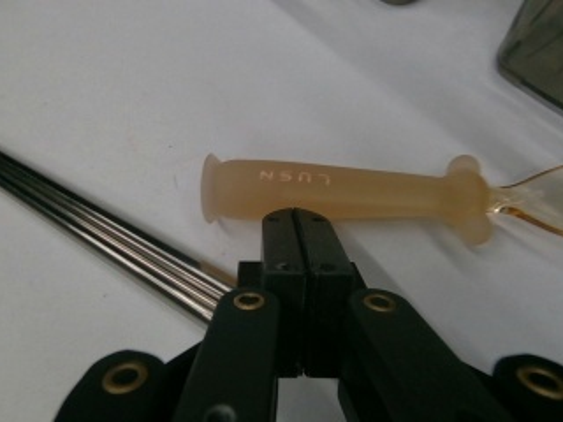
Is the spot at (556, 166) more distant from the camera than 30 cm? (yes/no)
no
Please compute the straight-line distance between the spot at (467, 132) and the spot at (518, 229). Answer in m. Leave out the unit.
0.034
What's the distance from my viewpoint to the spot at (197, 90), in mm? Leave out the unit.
144
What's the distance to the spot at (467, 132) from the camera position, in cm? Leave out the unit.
12.7
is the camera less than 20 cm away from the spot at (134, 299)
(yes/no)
yes
